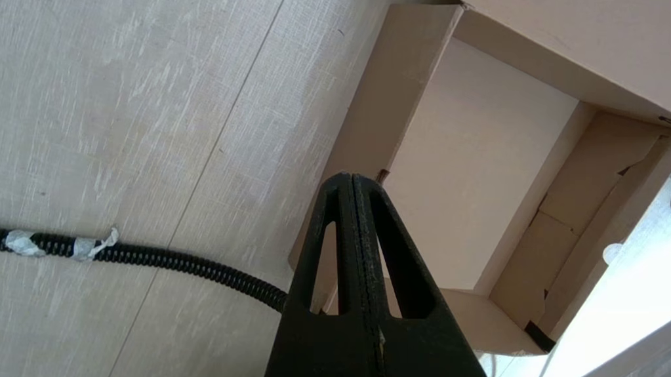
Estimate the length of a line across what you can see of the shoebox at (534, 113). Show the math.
True span: about 34.9 cm
Edges: (387, 13), (654, 194)
Span in the image = sqrt((654 - 387)^2 + (194 - 13)^2) = 323 px
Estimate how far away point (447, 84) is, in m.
0.474
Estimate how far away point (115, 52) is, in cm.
37.8
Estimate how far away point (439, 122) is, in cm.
49.0
